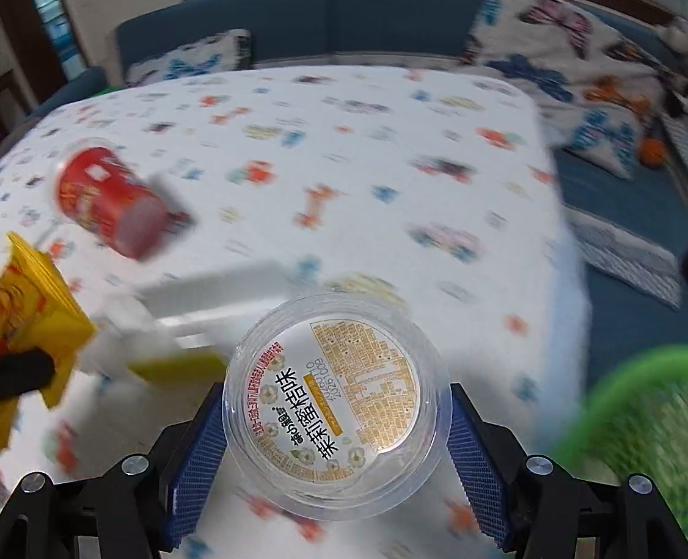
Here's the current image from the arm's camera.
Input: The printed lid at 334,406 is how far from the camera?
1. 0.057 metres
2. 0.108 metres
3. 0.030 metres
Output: 2
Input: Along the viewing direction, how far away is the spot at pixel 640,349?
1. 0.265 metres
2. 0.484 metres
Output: 2
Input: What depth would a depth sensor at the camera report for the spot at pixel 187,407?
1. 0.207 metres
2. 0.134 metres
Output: 1
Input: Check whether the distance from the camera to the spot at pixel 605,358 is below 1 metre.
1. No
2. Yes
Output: 2
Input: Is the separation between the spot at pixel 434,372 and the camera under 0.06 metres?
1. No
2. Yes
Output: 1
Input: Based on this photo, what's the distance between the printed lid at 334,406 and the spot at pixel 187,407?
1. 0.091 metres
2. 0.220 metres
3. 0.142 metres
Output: 3
